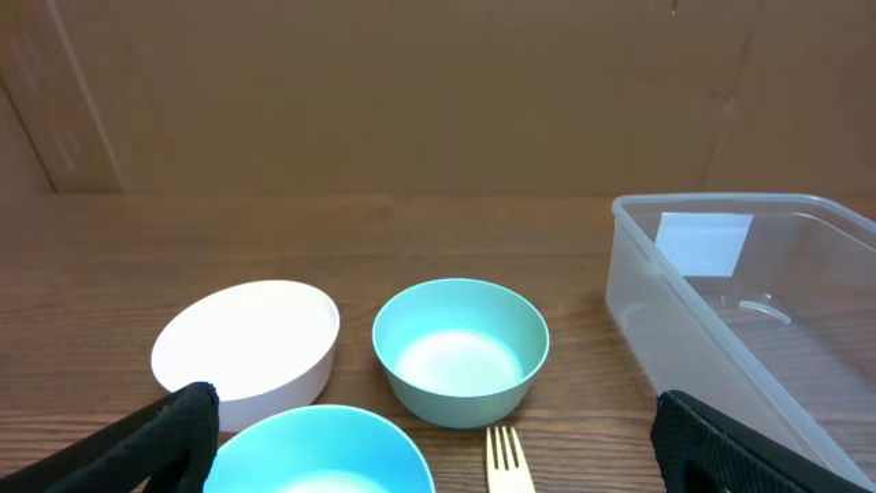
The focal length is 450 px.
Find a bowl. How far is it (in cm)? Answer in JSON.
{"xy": [460, 334], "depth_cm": 35.6}
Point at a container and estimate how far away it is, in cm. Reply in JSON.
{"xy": [741, 295], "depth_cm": 41.0}
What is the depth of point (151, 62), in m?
0.524
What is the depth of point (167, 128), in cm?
56.4
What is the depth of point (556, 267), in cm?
45.8
